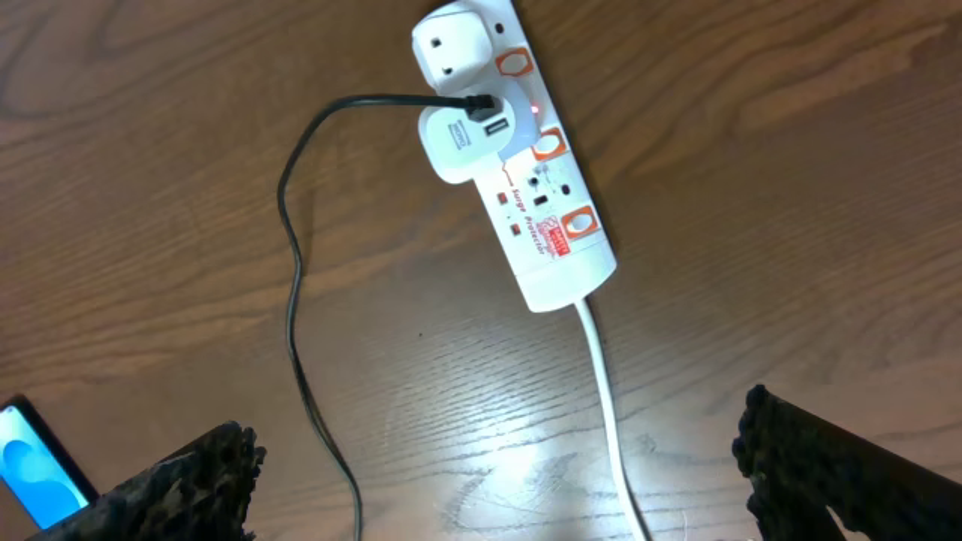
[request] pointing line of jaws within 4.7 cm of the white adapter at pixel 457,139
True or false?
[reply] true
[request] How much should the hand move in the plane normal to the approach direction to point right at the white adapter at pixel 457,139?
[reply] You'd move 1.2 cm to the left and 2.2 cm up.
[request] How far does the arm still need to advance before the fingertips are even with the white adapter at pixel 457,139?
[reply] 21.6 cm ahead.
